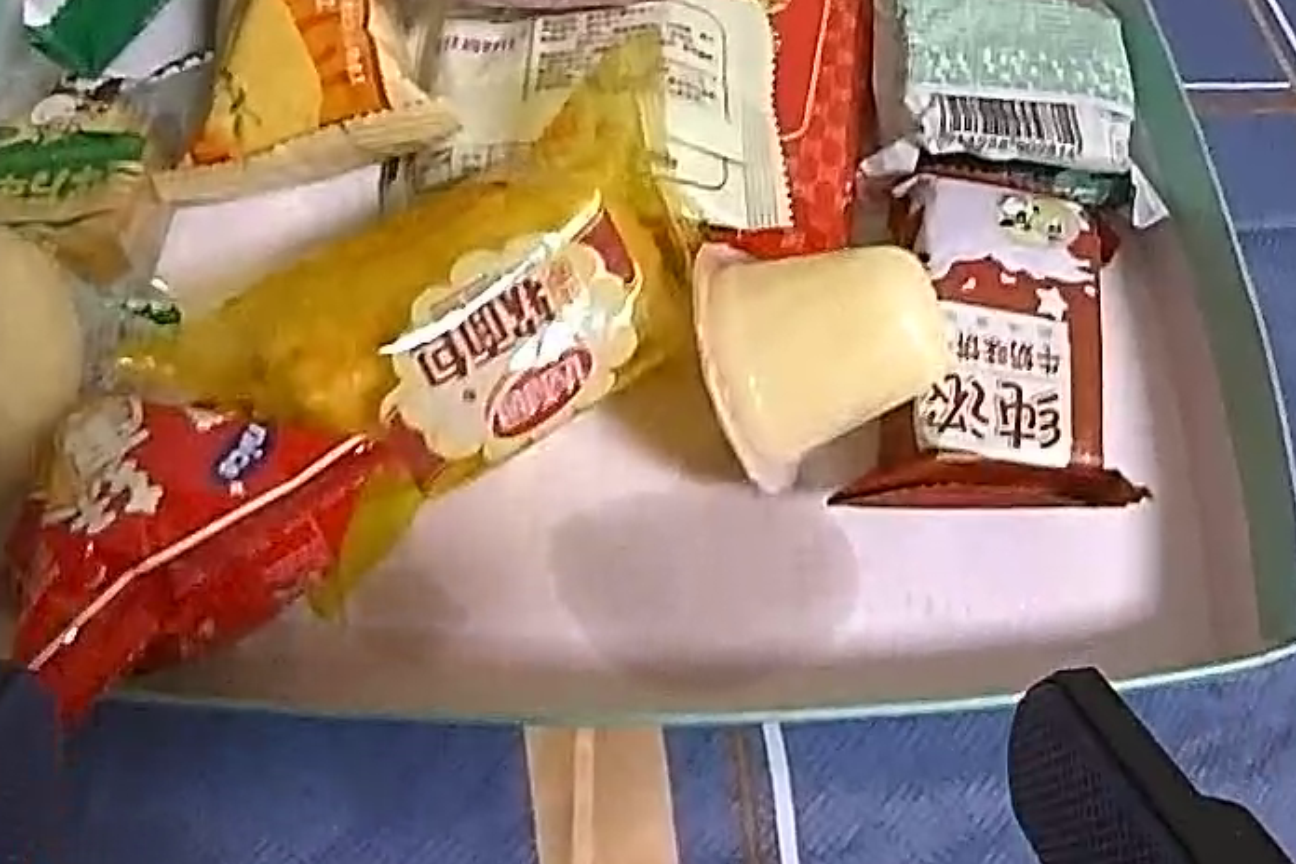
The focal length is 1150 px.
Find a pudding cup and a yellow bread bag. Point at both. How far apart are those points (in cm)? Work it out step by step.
Pudding cup: pixel (805, 356), depth ≈ 19.1 cm
Yellow bread bag: pixel (451, 328), depth ≈ 18.1 cm
Offset across the image ≈ 5.9 cm
Depth offset = 19.1 − 18.1 = 1.0 cm
Straight-line distance = √(offset across the image² + depth offset²) = √(5.9² + 1.0²) = 6.0 cm
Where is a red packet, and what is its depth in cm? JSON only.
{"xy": [172, 542], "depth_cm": 16.1}
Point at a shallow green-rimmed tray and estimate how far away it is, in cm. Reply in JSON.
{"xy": [1198, 343], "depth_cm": 22.0}
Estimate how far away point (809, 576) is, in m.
0.211
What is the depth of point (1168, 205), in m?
0.230
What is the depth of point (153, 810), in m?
0.192
